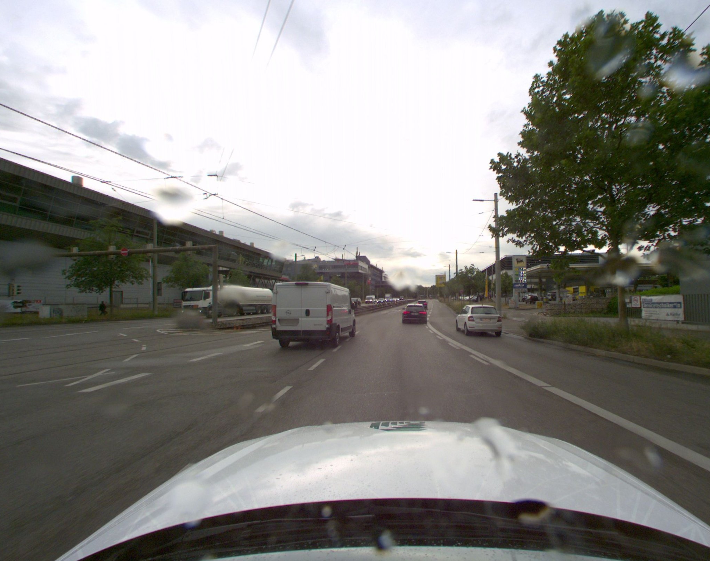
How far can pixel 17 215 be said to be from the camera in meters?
41.0

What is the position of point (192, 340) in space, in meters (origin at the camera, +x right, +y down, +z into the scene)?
(-7.28, 2.73, 16.27)

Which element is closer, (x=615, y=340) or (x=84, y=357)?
(x=615, y=340)

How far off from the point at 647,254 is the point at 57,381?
14.7 metres

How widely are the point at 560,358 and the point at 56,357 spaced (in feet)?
51.4

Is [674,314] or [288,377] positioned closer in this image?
[288,377]

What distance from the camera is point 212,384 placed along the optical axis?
678cm

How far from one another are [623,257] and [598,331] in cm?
266

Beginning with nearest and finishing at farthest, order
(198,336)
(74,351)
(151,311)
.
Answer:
(74,351)
(198,336)
(151,311)

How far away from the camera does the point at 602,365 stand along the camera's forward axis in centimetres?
769

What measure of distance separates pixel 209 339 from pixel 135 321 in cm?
2724

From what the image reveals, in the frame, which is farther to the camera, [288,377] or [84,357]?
[84,357]

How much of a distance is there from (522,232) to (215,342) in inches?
528

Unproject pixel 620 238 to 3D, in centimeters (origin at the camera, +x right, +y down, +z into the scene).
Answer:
(895, -139, 1041)

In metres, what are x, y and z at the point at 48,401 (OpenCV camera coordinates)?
(-4.98, 1.99, 6.12)

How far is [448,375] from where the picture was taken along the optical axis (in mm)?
6994

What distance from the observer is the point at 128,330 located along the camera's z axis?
22159 mm

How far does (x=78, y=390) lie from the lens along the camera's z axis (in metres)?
6.82

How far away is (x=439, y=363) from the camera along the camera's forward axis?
8427 mm

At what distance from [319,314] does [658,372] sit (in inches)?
345

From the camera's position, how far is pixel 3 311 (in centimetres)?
3447

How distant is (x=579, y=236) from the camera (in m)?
11.8

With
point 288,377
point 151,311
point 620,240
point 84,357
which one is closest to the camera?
point 288,377
